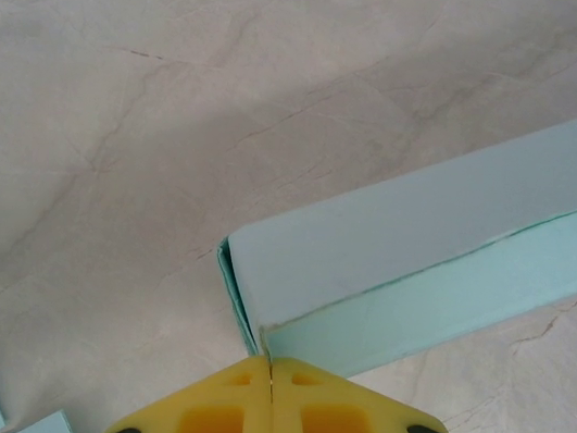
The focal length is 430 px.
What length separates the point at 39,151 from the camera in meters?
0.211

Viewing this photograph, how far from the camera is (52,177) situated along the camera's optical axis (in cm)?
20.9

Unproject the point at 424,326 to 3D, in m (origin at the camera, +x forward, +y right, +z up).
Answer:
(0.105, 0.033, -0.027)

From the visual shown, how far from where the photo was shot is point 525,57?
0.821 feet

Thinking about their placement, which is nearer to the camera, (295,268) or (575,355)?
(295,268)

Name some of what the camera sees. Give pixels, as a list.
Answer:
- box [438, 251]

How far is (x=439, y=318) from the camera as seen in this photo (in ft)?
0.345

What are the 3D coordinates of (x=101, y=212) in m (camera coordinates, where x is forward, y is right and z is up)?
(0.208, -0.093, 0.002)

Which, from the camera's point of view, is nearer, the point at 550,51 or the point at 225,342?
the point at 225,342

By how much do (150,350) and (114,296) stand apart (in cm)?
3.1

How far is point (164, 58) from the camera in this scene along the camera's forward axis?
22.9 cm

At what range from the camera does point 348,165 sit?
0.225 metres

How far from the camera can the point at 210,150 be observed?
0.220 m

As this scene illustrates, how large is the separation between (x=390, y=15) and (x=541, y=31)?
9.0cm

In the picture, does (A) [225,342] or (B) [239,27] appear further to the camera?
(B) [239,27]

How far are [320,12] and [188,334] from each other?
0.620 ft

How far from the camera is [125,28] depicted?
0.755ft

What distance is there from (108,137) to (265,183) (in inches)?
3.34
